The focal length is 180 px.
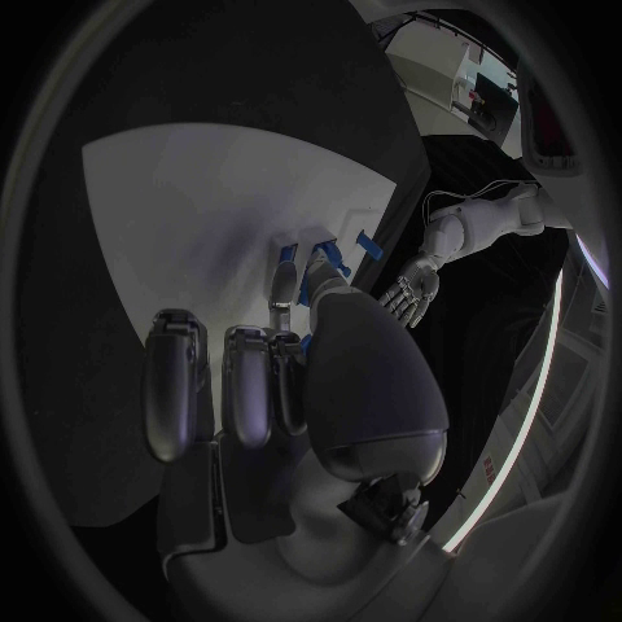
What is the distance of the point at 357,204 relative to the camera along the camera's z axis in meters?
0.21

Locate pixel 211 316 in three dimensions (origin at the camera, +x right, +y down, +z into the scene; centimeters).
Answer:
(-7.9, 0.4, 13.3)

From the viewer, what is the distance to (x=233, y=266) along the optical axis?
0.12 meters

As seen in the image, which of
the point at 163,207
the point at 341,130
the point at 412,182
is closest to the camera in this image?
the point at 163,207

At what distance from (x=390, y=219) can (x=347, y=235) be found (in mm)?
237

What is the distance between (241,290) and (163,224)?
0.268 ft

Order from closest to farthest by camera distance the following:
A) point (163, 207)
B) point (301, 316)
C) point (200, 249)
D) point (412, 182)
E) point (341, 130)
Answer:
point (163, 207) < point (200, 249) < point (341, 130) < point (301, 316) < point (412, 182)

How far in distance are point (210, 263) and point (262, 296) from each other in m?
0.07

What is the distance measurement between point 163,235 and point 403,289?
0.48 m

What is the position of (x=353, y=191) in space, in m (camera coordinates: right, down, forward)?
(0.056, -0.116, 0.188)

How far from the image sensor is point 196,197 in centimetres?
7.7

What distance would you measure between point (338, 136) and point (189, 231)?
0.14 m

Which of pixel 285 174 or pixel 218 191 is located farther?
pixel 285 174

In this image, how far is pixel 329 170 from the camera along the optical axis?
0.14 metres

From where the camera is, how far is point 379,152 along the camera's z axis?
0.18 m

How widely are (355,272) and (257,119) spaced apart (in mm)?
358

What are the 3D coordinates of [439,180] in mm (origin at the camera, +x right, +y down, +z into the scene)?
(856, -667, 805)

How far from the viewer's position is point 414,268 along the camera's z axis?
0.42 metres

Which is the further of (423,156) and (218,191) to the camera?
(423,156)

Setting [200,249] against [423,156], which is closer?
[200,249]

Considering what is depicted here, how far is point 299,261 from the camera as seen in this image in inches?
6.52

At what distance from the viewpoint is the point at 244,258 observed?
0.13 metres

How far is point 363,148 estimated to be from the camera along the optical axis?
0.16 meters
